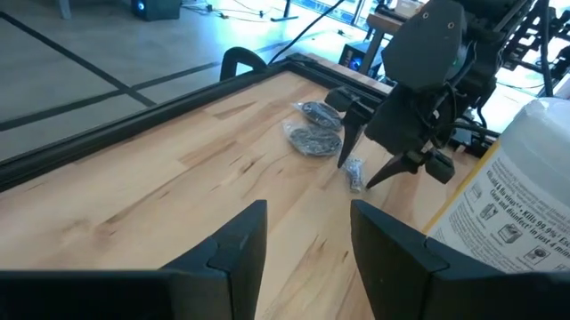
The distance from the fingertips to the black frame rail near column 27, row 165 is 329 millimeters.
